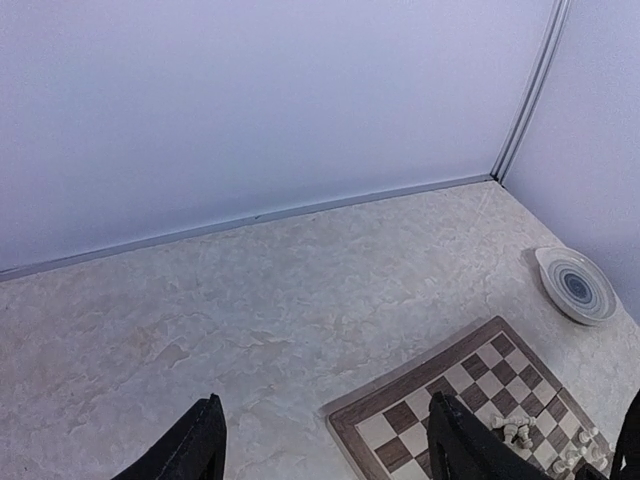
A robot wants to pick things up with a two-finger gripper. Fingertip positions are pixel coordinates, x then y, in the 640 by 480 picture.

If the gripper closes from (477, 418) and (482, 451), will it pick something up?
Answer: No

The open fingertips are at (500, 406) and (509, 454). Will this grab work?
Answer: Yes

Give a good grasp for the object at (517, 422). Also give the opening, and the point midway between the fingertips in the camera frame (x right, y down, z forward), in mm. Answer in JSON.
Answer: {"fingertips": [[510, 457], [513, 405]], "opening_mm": 68, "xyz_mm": [218, 216, 321]}

